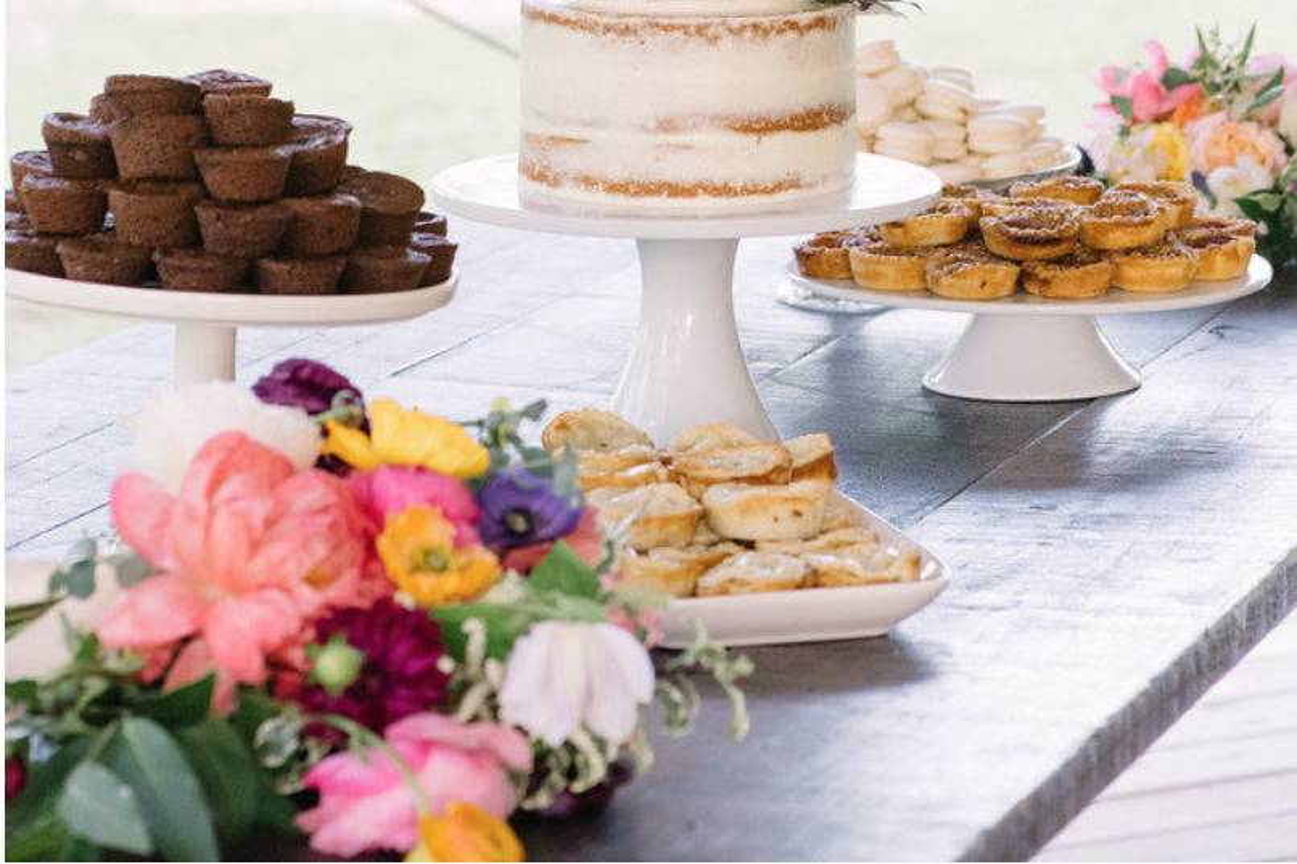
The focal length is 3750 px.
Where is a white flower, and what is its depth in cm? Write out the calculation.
Location: (209, 419)
Edges: (131, 432), (317, 425)
Apparent size = sqrt((317 - 131)^2 + (432 - 425)^2) = 186 px
True size: about 8.0 cm
Distance from the camera = focal length * true size / apparent size = 3750 * 8.0 / 186 = 161.3 cm
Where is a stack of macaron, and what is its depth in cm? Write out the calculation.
Location: (947, 121)
Edges: (856, 86), (1061, 164)
Apparent size = sqrt((1061 - 856)^2 + (164 - 86)^2) = 219 px
True size: about 16.6 cm
Distance from the camera = focal length * true size / apparent size = 3750 * 16.6 / 219 = 284.2 cm
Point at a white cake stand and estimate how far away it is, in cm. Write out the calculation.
Location: (687, 280)
Edges: (446, 208), (938, 193)
Apparent size = sqrt((938 - 446)^2 + (208 - 193)^2) = 492 px
True size: about 29.2 cm
Distance from the camera = focal length * true size / apparent size = 3750 * 29.2 / 492 = 222.6 cm
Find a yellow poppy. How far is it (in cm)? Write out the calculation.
Location: (407, 443)
Edges: (325, 428), (489, 454)
Apparent size = sqrt((489 - 325)^2 + (454 - 428)^2) = 166 px
True size: about 7.2 cm
Distance from the camera = focal length * true size / apparent size = 3750 * 7.2 / 166 = 162.7 cm
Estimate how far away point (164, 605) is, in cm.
155.5
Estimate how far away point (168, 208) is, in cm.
190.2
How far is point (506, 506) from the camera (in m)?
1.619
